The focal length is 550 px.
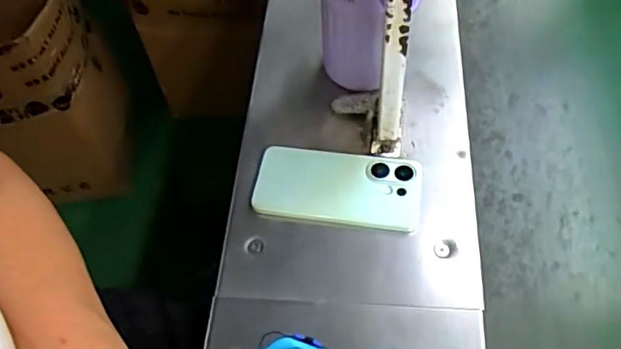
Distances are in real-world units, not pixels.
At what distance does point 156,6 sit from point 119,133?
349mm

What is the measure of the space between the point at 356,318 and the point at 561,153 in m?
0.294

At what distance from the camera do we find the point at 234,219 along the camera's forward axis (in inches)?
21.57

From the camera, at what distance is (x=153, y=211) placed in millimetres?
1385

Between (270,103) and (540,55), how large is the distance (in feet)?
1.100

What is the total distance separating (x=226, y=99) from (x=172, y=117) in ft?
0.541

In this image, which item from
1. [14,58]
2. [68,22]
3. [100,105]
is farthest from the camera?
[100,105]

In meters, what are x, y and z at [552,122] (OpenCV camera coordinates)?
(0.272, -0.058, 0.615)

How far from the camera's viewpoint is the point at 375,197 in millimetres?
536

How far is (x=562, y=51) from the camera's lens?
669 millimetres

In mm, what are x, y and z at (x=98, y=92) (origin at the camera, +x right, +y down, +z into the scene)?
(-488, -188, 1257)

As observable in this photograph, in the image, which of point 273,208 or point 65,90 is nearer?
point 273,208

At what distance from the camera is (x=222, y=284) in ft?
1.656

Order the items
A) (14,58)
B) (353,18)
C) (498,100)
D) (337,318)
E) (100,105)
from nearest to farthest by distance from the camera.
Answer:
(337,318), (353,18), (498,100), (14,58), (100,105)

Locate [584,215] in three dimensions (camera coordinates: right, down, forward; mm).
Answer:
(270, 40, 538)

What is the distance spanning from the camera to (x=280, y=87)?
647 millimetres

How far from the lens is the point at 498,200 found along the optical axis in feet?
1.816

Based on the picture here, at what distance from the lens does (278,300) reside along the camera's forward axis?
489 millimetres

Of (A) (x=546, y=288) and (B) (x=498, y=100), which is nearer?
(A) (x=546, y=288)

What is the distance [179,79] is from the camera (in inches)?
51.17

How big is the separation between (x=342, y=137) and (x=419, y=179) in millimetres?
100

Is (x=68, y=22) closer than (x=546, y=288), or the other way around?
(x=546, y=288)

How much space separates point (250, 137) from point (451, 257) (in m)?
0.243
